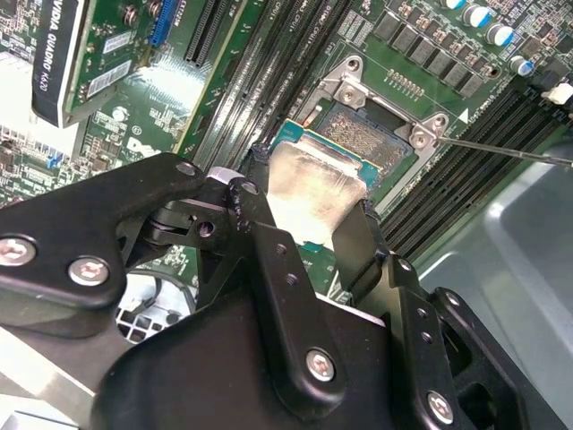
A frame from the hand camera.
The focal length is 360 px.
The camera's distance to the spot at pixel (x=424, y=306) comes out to 0.098 m.
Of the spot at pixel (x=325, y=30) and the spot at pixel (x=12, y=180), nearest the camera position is the spot at pixel (x=325, y=30).
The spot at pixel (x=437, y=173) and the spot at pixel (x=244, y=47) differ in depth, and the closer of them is the spot at pixel (x=244, y=47).
